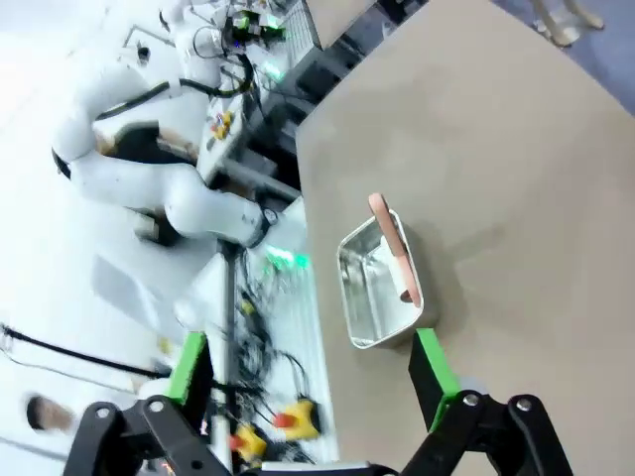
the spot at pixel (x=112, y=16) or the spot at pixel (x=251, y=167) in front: The spot at pixel (x=251, y=167).
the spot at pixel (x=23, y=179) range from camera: 6.5 feet.
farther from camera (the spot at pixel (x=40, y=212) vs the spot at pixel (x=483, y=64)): The spot at pixel (x=40, y=212).
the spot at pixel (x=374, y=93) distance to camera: 2.4 feet.
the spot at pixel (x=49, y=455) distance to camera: 3.9 feet.
